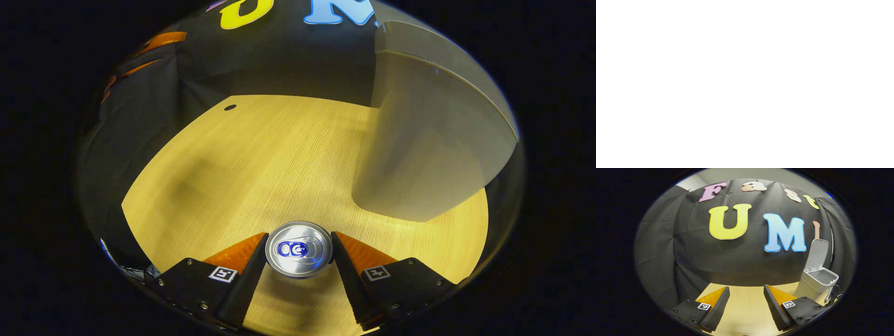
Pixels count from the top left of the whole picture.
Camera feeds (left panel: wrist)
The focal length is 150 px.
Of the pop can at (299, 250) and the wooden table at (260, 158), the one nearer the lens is the pop can.
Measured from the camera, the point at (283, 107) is 0.454m away.
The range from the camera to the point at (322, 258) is 0.105m.
